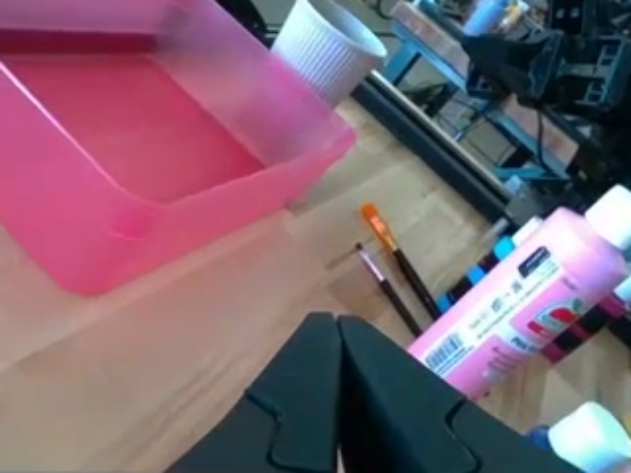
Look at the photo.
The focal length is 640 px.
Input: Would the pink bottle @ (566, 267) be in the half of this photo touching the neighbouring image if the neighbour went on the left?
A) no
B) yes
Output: A
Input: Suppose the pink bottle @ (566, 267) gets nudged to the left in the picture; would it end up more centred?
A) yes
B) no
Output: A
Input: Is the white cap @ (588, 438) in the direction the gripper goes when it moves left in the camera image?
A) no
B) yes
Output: A
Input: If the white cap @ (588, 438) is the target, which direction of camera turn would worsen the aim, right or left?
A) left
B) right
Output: A
